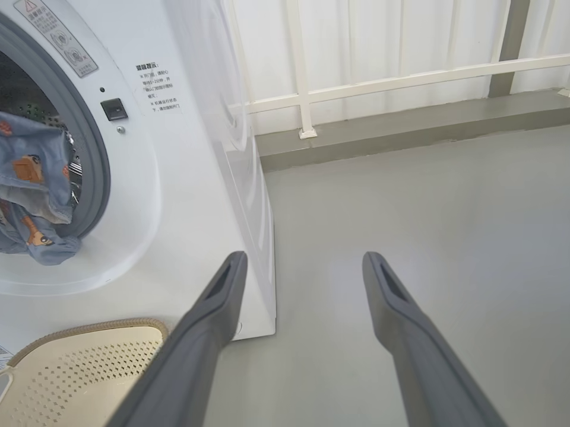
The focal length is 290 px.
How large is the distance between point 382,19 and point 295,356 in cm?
102.8

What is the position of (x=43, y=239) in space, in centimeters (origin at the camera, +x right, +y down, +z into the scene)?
(-30.4, 3.3, 36.8)

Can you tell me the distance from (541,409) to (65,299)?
72.6cm

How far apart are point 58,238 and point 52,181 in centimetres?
7.4

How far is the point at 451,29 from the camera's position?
94.3 cm

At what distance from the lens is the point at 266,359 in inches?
20.70

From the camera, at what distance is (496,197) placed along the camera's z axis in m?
0.75

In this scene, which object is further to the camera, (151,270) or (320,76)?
(320,76)

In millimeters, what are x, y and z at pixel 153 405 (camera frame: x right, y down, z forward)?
(-23, 34, 51)

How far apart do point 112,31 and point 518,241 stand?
0.80 m

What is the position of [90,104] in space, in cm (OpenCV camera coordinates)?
(-20.6, -11.6, 31.0)

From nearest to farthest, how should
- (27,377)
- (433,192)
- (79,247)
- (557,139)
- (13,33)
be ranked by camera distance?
(13,33)
(79,247)
(27,377)
(433,192)
(557,139)

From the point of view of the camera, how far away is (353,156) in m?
1.07

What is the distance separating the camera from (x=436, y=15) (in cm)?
92.7

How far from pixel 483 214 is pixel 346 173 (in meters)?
0.43

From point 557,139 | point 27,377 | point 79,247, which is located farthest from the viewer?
point 557,139

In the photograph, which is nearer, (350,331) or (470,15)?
(350,331)

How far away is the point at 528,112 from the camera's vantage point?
98.2cm

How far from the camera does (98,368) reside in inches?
20.74

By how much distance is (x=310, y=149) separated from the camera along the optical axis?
1.05 metres

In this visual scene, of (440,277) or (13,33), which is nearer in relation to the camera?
(13,33)

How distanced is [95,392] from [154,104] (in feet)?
1.77

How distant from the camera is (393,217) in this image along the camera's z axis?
76.5cm
